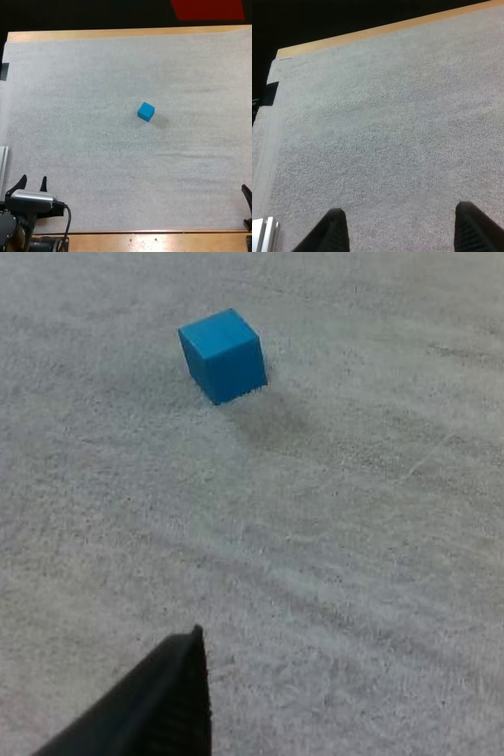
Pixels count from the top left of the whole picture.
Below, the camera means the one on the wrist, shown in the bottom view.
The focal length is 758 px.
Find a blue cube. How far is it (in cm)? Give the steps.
Location: (224, 354)
Edge pixels: (210, 316), (240, 396)
Size in the image = √((240 - 210)² + (396 - 316)²) = 85 px
True size ≈ 5.5 cm
Depth = focal length · true size / size in the image = 758 · 5.5 / 85 = 49.0 cm
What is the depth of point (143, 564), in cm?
40.6
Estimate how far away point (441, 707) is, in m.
0.340
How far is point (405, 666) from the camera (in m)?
0.355
